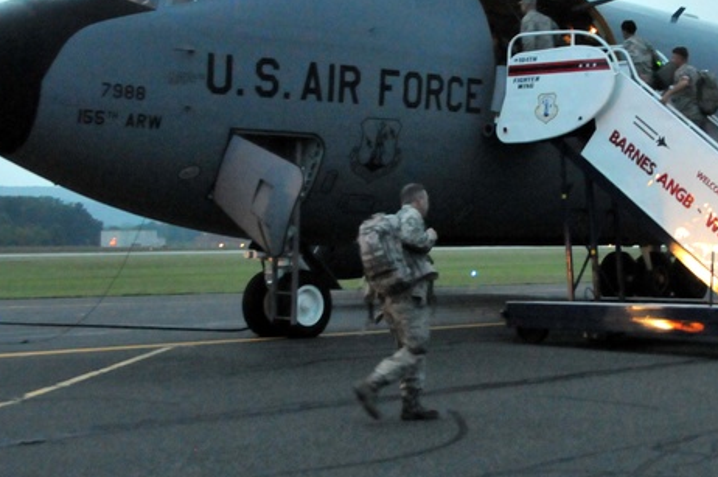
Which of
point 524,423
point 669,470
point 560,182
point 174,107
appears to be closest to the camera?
point 669,470

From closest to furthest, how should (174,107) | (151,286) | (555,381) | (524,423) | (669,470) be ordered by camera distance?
(669,470), (524,423), (555,381), (174,107), (151,286)

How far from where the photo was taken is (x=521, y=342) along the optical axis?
478 inches

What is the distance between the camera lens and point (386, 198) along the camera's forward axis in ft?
40.1

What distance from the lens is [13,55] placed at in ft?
33.7

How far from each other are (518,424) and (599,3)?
8435 millimetres

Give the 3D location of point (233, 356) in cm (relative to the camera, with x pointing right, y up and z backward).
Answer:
(-109, -104, -1096)

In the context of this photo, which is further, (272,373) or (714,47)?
(714,47)

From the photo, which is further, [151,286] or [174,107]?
[151,286]

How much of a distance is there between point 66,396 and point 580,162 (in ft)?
18.6

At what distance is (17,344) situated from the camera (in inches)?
516

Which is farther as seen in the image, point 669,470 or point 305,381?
point 305,381

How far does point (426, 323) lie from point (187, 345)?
5358 mm

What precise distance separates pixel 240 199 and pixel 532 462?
19.6 ft

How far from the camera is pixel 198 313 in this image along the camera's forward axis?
58.6ft

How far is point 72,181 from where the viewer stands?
10.8 metres

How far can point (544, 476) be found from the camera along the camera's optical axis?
5607mm

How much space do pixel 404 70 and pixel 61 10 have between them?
3.26 meters

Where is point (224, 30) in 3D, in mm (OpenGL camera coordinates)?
(-1195, 1874, -11071)

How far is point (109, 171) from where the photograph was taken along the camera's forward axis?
10.8 meters

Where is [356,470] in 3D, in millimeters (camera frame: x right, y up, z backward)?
(-5, -1109, -5881)

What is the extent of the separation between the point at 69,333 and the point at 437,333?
14.0 feet

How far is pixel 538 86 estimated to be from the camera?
39.5 ft
